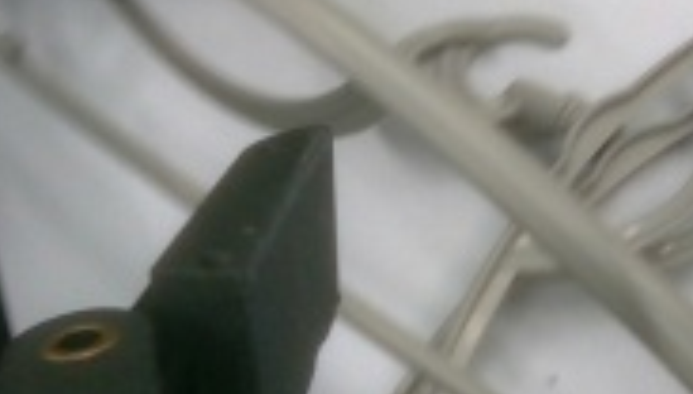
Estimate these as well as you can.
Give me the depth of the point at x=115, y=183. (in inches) About 12.3 in from the camera.
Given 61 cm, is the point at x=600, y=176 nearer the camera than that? yes
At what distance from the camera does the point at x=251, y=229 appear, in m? I'd estimate 0.079 m.
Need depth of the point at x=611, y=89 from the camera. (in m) Its depth is about 0.306 m.
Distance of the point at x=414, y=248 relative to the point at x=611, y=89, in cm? ~10.2 cm
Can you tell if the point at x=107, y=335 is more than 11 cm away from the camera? no
